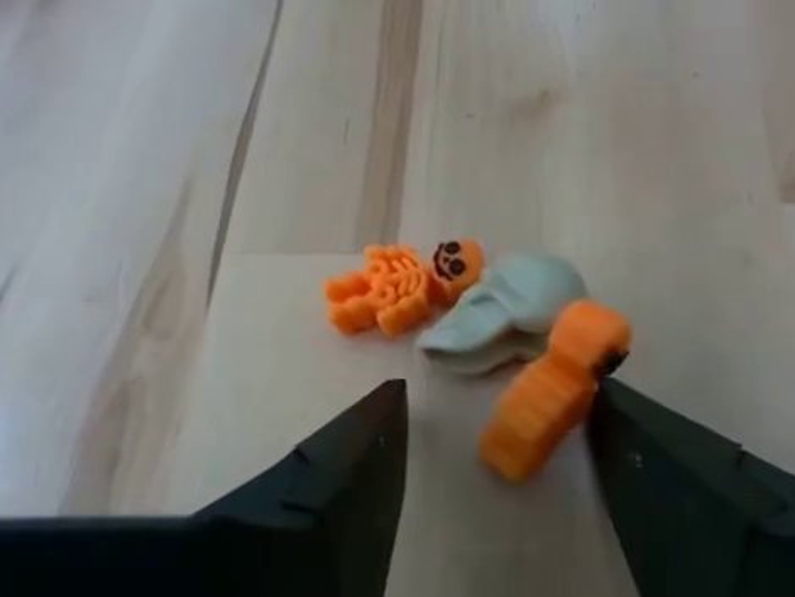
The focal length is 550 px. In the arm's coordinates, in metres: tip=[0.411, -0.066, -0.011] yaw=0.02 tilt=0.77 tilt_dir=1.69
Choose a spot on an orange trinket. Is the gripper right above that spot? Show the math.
Orange trinket: pixel (553, 388)
Going straight down, the gripper lands at: (502, 404)
Offset right in the image ≈ 0.009 m
Offset up in the image ≈ -0.001 m
Image right, in the arm's axes = (cos(yaw), sin(yaw)) = (cos(0.02), sin(0.02)) = (1.000, 0.020)
Image up, in the arm's axes = (-sin(yaw), cos(yaw)) = (-0.020, 1.000)
Move = offset right × image right + offset up × image up = 0.009 × (1.000, 0.020) + (-0.001) × (-0.020, 1.000) = (0.009, -0.001) m
Goal = tip + move = (0.411, -0.066) + (0.009, -0.001) = (0.420, -0.067) m
Distance to move = √(0.009² + (-0.001)²) = 0.009 m
Lined up (within 0.02 m)? 0.009 < 0.02, so yes
